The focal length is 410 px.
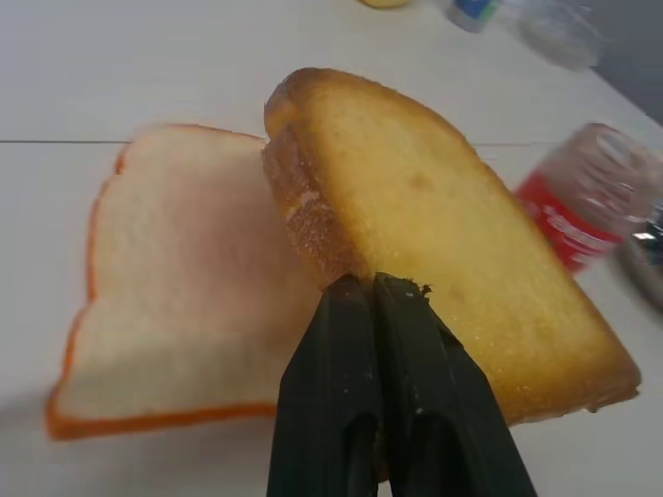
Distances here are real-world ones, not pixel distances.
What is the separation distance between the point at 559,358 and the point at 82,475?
13.7 centimetres

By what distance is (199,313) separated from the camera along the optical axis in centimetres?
14.0

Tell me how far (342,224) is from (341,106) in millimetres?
50

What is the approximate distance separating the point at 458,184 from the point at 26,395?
0.493 ft

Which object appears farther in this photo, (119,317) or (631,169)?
(631,169)

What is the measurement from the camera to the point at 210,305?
0.468ft

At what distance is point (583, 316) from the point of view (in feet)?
0.434

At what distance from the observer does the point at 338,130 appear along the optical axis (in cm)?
12.6

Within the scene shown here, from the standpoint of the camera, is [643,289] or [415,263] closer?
[415,263]

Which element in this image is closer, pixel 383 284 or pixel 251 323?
pixel 383 284

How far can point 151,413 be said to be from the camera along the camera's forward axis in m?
0.120

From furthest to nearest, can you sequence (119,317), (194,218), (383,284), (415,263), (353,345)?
(194,218) → (119,317) → (415,263) → (383,284) → (353,345)

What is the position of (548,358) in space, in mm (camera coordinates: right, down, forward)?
(63, 31, 117)

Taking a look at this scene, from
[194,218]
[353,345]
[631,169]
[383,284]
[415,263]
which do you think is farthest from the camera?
[631,169]

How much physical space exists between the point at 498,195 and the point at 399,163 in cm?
4.8

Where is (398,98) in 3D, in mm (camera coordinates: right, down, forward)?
(25, -58, 155)

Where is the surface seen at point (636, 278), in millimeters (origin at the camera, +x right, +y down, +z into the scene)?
(220, 19, 290)

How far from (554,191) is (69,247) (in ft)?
0.713

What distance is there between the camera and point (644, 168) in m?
0.200

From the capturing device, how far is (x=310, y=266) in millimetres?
113

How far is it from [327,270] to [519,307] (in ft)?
0.202

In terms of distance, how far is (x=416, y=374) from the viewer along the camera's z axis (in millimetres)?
64

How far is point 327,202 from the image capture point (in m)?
0.109
